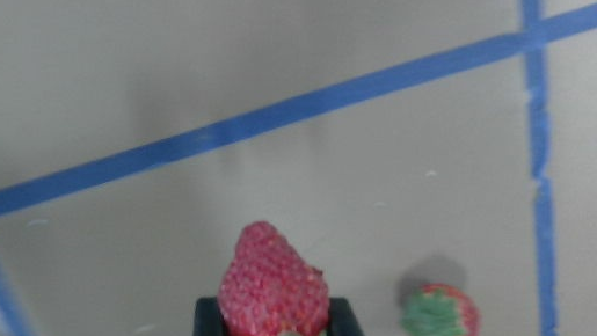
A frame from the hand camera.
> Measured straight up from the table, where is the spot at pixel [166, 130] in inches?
0.0 inches
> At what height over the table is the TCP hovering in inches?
2.8 inches
